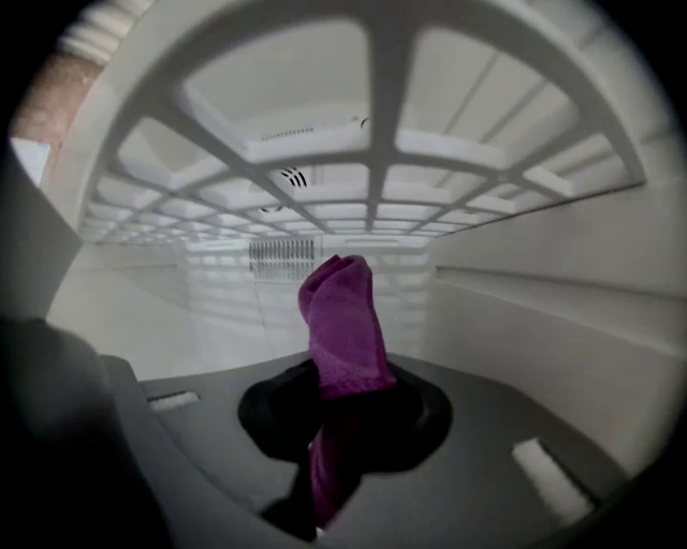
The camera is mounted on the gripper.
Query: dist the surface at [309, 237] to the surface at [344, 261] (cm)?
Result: Between the surface at [309, 237] and the surface at [344, 261], the distance is 9.5 cm.
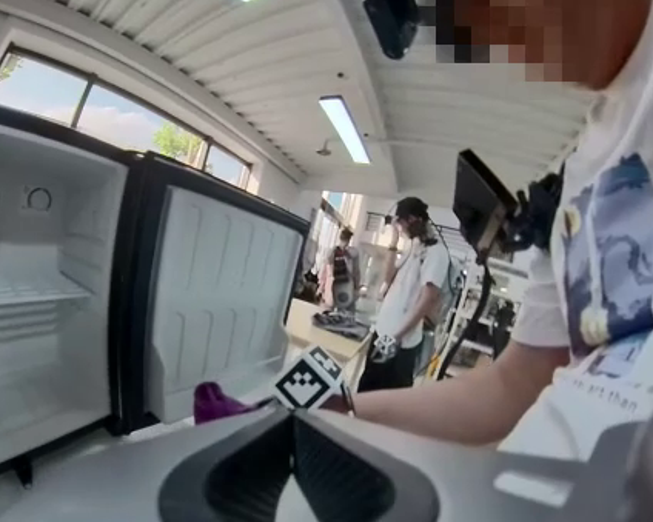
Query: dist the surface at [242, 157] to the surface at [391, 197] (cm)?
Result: Between the surface at [242, 157] and the surface at [391, 197], the distance is 251.2 cm.
